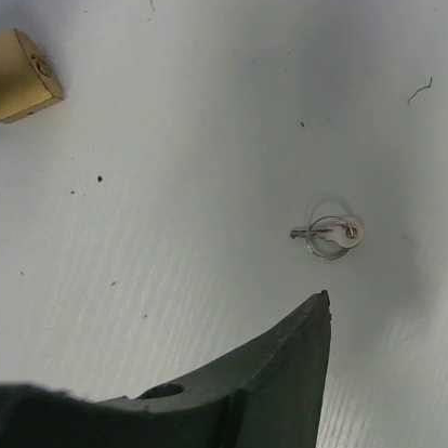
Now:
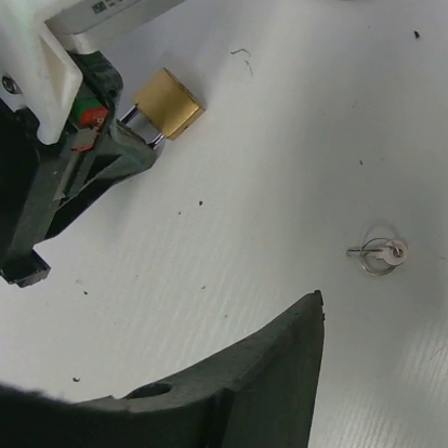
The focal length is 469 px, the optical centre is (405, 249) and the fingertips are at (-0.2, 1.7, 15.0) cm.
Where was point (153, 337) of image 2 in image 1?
[53, 346]
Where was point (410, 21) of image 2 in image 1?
out of view
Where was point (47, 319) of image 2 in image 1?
out of view
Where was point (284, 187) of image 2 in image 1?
[207, 157]
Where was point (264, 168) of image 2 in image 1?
[180, 132]
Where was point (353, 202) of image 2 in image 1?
[294, 174]
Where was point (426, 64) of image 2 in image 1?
[379, 0]
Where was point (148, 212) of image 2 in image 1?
[29, 191]
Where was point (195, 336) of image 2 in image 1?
[108, 342]
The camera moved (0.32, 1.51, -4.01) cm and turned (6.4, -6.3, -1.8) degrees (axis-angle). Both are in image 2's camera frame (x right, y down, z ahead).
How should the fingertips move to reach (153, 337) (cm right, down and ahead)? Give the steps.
Match in image 1: (53, 346)
Lens distortion: small
Without the rotation = (53, 346) rotated by (-6.4, 6.3, 1.8) degrees = (116, 383)
Shift in y = 383 - 337 = 46 px
Pixels from centre = 383 - 249 = 134 px
Depth = (focal length * move down - pixels from centre * move ahead) / shift = (469 * 1.51 - 134 * (-4.01)) / 46 = (708.19 - (-537.34)) / 46 = 1245.53 / 46 = 27.1 cm
Right of the camera: about -14.8 cm
Down from the camera: about 5.1 cm
Offset = (right, down, depth) - fingertips = (-14.8, 5.1, 27.1) - (-0.2, 1.7, 15.0) = (-14.6, 3.4, 12.1) cm
Would closing now pinch that exact spot? no
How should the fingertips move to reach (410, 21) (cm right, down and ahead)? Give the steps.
Match in image 1: out of view, so can't triangulate
Depth by eye: about 27.2 cm
Right of the camera = (x - centre x) * depth / focal length = (410 - 405) * 27.2 / 469 = 0.3 cm
Down from the camera = (y - centre y) * depth / focal length = (21 - 249) * 27.2 / 469 = -13.2 cm
Offset = (right, down, depth) - fingertips = (0.3, -13.2, 27.2) - (-0.2, 1.7, 15.0) = (0.5, -14.9, 12.2) cm
Would closing now pinch that exact spot? no
